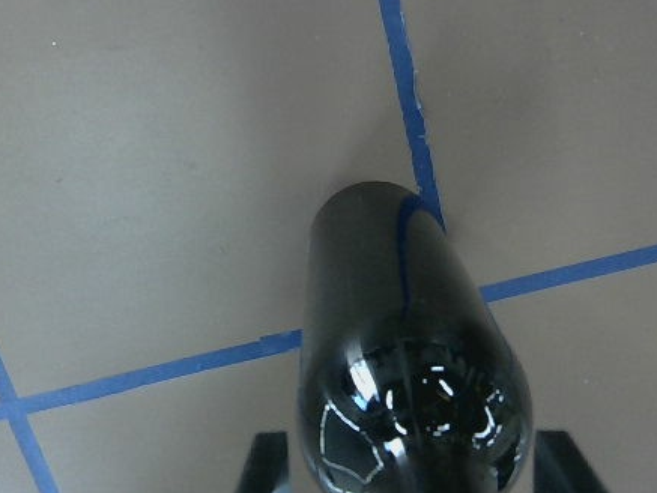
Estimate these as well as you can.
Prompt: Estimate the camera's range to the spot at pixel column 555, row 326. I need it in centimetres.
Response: 37.3 cm

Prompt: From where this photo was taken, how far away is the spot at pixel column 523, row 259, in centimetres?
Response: 35.9 cm

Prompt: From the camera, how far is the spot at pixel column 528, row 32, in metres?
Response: 0.320 m

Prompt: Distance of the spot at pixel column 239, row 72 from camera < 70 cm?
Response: Yep

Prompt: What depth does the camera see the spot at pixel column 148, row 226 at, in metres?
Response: 0.350 m

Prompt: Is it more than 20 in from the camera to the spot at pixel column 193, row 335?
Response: Nope

